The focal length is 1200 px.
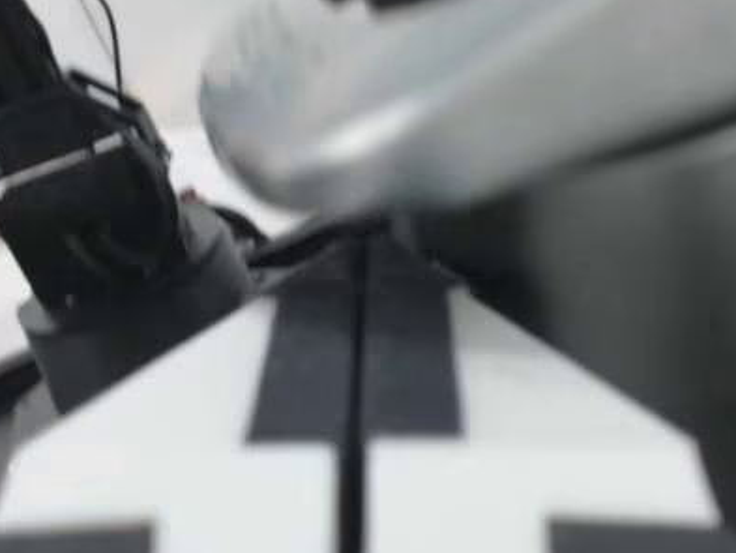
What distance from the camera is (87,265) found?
1.908 feet

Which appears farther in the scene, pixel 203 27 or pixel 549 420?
pixel 203 27

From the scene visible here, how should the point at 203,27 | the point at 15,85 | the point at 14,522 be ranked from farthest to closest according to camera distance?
the point at 203,27 → the point at 15,85 → the point at 14,522

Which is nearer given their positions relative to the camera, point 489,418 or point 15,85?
point 489,418

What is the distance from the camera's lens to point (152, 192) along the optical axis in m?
0.58

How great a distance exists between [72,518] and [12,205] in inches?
20.29

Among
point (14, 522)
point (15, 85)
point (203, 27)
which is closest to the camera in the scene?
point (14, 522)

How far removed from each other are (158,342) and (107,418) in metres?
0.51

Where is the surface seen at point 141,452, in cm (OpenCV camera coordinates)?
(-1.4, 1.1, 7.2)

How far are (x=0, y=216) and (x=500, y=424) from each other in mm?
517

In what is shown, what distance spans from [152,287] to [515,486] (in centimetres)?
53.1

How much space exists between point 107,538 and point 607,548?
27 mm

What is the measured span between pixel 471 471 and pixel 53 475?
0.03 m

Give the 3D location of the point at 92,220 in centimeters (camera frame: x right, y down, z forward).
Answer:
(-13.2, -2.7, 57.1)

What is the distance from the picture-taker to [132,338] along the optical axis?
57.5 cm

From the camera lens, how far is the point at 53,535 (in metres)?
0.07

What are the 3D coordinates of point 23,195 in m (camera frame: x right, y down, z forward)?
(-0.162, -0.038, 0.557)

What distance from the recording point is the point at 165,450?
0.07 metres

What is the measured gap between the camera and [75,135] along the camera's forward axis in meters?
0.56

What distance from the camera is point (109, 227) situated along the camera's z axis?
579 mm

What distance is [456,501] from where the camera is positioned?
2.66 inches

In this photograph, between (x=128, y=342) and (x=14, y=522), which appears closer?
(x=14, y=522)

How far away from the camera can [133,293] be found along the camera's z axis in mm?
587
